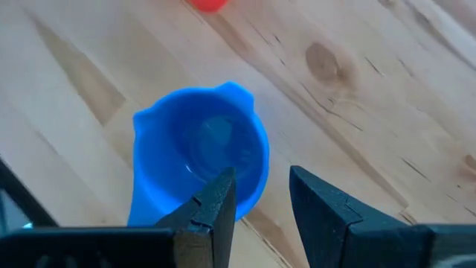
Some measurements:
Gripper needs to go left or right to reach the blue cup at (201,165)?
left
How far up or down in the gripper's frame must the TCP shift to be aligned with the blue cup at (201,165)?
down by 2.6 centimetres
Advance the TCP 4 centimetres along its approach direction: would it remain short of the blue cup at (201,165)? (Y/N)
Y
